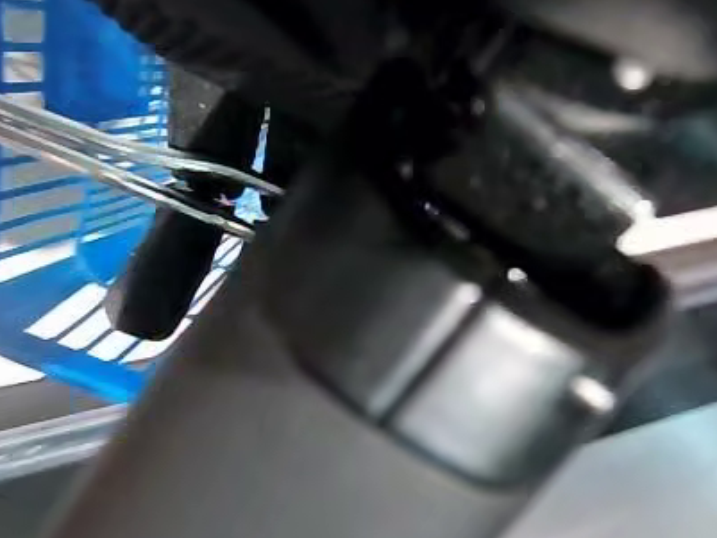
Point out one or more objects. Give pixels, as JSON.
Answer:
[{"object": "thin wire handle", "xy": [54, 142]}]

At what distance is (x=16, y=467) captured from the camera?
0.59m

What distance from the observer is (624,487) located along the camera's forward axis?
2.658 feet

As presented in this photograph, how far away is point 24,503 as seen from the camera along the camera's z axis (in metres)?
0.62

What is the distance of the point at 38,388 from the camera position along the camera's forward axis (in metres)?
0.69

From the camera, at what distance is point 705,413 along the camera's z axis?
0.92 metres

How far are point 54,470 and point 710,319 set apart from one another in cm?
89.3

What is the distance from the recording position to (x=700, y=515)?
2.500 ft

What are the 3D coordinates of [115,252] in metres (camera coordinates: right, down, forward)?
(-0.142, -0.008, 0.342)

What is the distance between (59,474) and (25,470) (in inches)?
1.25

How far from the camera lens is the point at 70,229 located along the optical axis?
0.32 metres

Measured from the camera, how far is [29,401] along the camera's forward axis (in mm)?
673

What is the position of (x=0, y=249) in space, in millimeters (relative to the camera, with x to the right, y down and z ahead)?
(-177, -8, 294)
